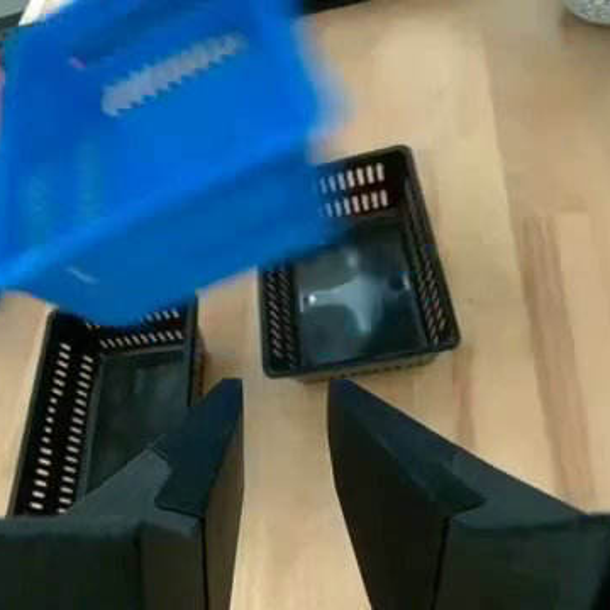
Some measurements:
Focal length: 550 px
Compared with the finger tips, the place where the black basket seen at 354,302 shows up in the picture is higher.
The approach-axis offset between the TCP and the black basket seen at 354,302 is 10.5 inches.
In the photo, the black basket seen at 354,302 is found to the right of the gripper.
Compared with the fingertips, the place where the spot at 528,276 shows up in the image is higher.
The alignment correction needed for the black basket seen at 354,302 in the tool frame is 2.7 inches right and 2.8 inches down.
